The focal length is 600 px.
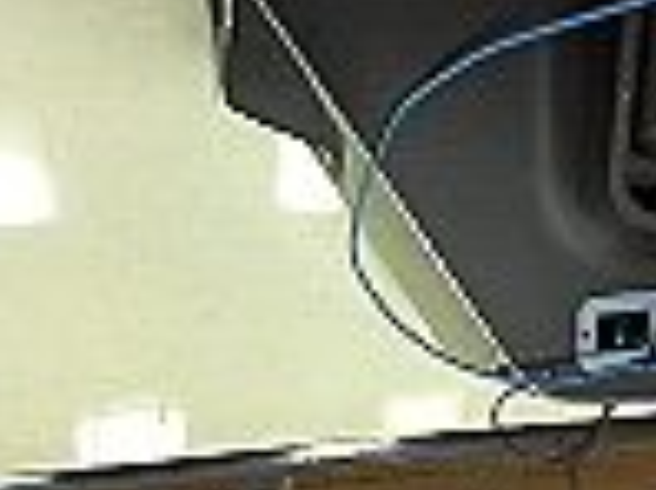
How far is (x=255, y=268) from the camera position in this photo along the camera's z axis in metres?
0.71

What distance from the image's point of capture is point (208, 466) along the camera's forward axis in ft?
2.51

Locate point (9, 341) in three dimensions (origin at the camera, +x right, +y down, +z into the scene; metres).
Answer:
(-0.355, 0.109, 0.706)

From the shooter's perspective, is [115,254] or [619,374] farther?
[115,254]

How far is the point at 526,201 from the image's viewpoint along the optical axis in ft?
1.24

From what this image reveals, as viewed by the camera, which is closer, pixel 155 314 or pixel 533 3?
pixel 533 3

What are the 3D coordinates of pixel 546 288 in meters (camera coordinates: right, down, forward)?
(0.145, 0.029, 0.388)

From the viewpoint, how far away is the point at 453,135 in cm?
37.0

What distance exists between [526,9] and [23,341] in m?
0.63

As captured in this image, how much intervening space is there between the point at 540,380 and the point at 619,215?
11.9 cm

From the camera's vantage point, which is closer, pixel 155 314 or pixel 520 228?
pixel 520 228

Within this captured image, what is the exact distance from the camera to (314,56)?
1.175 ft

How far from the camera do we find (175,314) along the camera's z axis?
0.72 metres

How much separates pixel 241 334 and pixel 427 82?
45.7 centimetres

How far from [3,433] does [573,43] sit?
2.400ft

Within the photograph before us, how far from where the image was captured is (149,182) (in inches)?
26.45

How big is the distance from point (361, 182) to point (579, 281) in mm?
161

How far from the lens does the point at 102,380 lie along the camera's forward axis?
727mm

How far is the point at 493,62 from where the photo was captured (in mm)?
361

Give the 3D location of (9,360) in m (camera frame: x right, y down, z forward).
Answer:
(-0.358, 0.132, 0.712)

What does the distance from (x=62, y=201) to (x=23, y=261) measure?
82 mm
